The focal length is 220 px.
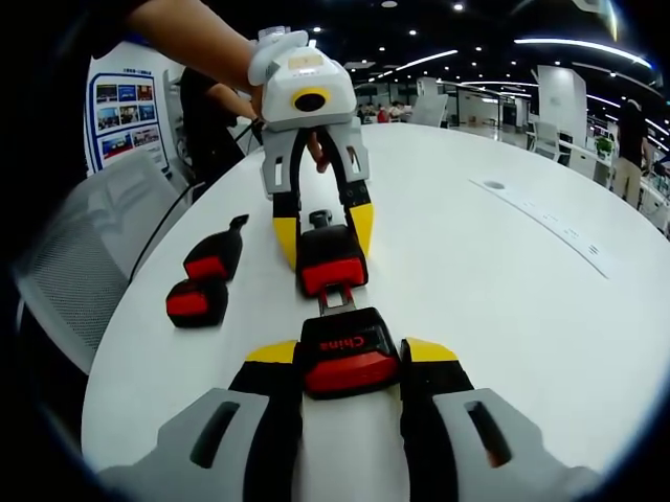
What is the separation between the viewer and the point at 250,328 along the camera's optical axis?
0.15 meters

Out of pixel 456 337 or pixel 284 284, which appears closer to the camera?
pixel 456 337

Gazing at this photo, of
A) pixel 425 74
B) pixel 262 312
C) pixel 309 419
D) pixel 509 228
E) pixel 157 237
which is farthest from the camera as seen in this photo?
pixel 425 74

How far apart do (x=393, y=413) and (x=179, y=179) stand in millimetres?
2432

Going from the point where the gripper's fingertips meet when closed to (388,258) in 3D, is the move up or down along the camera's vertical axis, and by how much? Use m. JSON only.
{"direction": "up", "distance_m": 0.050}

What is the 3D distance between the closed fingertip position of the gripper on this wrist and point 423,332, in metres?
0.05

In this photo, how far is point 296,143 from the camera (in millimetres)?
182

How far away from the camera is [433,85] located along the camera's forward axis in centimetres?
474.9

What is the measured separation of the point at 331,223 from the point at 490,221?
7.85 inches

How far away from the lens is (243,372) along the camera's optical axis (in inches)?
2.81

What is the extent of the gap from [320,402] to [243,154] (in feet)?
4.09

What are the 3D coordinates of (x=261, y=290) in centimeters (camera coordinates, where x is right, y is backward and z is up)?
(-7.0, -18.1, -3.8)

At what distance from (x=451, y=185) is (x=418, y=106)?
160.3cm

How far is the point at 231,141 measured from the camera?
1000 mm

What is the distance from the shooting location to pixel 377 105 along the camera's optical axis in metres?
5.49

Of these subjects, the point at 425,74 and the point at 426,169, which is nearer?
the point at 426,169

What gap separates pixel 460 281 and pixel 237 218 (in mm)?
302

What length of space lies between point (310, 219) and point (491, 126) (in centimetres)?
670.4

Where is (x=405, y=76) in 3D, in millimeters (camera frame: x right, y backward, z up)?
(1868, -4918, 4994)

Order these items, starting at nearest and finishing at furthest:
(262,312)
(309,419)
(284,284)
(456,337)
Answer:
1. (309,419)
2. (456,337)
3. (262,312)
4. (284,284)

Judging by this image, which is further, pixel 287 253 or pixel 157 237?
pixel 157 237

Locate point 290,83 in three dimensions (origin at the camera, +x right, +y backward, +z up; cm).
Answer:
(-3.6, -12.2, 11.5)

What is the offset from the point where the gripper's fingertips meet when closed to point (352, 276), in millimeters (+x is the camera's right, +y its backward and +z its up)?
(3, -33, 40)

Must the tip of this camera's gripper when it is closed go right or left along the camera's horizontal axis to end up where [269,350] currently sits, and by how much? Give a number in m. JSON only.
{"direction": "left", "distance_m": 0.038}

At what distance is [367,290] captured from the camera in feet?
0.55

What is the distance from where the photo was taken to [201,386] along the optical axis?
0.10 metres

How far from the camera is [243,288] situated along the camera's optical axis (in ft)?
0.61
